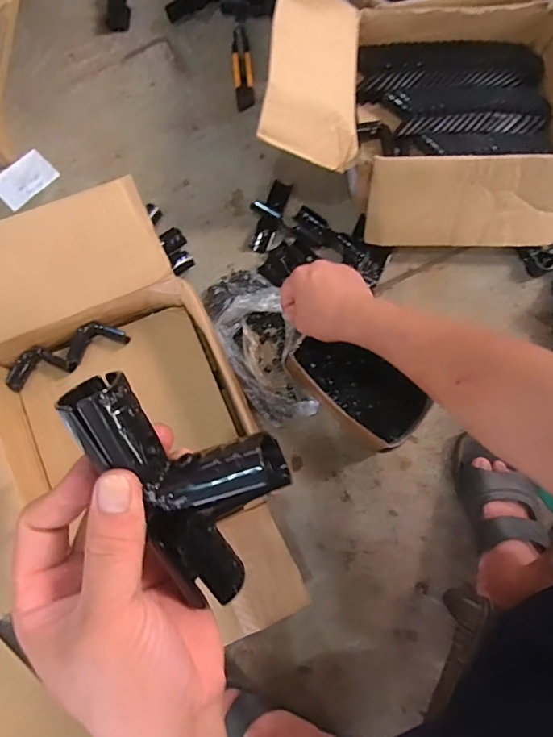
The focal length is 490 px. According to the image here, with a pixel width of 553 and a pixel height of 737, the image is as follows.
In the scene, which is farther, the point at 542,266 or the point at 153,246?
the point at 542,266

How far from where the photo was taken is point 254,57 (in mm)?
874

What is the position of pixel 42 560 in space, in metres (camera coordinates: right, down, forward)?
(-0.112, 0.092, 0.234)

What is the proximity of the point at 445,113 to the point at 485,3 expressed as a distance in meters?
0.180

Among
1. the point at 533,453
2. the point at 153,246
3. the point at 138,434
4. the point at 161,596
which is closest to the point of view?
the point at 138,434

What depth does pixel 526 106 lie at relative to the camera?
789 mm

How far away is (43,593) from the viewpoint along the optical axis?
229 mm

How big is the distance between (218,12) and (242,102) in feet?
0.659

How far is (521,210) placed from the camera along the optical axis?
0.740m

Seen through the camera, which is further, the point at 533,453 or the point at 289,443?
the point at 289,443

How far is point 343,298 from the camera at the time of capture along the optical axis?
1.647 ft

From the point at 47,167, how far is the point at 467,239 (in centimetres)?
70.8

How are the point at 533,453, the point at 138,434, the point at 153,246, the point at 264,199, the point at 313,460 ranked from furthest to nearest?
the point at 264,199, the point at 313,460, the point at 153,246, the point at 533,453, the point at 138,434

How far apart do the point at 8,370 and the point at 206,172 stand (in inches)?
17.77

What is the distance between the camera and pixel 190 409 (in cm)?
68.5

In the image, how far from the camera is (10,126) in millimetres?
832

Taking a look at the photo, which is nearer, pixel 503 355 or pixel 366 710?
pixel 503 355

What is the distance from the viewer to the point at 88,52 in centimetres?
88.0

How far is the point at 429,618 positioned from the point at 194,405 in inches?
18.20

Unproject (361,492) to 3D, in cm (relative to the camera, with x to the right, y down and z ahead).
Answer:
(12.7, 18.5, 72.9)

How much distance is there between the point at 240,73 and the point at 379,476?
2.392ft

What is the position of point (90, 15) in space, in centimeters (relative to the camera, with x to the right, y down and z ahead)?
(-34.1, -64.8, 89.9)

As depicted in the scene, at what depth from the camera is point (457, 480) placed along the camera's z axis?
2.409ft
